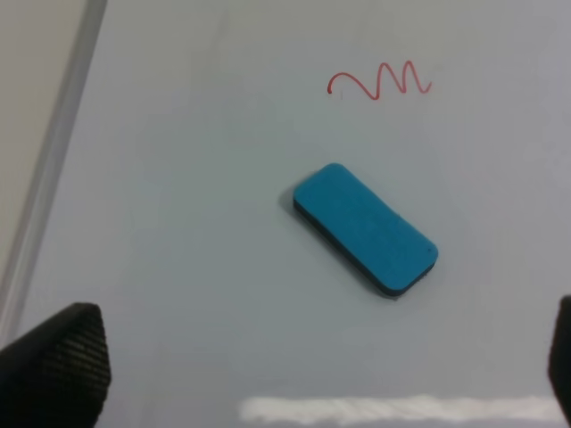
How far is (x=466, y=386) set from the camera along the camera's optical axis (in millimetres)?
332

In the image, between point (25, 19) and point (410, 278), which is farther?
point (25, 19)

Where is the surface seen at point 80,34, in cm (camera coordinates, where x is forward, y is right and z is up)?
(49.8, -19.1, 16.7)

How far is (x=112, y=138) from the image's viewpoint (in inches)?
17.13

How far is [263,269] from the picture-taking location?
1.221 feet

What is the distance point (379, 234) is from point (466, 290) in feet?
0.227

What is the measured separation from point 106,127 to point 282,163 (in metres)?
0.146

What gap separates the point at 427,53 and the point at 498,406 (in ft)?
1.011

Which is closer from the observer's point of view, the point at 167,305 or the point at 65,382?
the point at 65,382

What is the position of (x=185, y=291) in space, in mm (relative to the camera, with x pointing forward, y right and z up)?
(360, -70, -49)

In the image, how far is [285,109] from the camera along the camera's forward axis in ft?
1.507

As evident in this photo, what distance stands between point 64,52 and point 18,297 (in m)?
0.238

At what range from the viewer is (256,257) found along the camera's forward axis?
1.241ft

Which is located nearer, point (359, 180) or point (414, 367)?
point (414, 367)

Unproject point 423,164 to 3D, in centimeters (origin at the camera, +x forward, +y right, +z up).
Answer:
(43.1, 10.6, 4.2)

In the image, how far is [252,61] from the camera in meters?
0.486

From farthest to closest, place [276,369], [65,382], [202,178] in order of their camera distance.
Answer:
1. [202,178]
2. [276,369]
3. [65,382]

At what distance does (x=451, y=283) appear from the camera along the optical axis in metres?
0.375

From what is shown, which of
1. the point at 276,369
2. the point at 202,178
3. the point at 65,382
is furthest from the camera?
the point at 202,178

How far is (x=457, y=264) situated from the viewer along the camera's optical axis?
1.258 feet

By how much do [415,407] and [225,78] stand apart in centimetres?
30.8

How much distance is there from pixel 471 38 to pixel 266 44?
0.189 meters

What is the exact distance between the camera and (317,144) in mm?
441
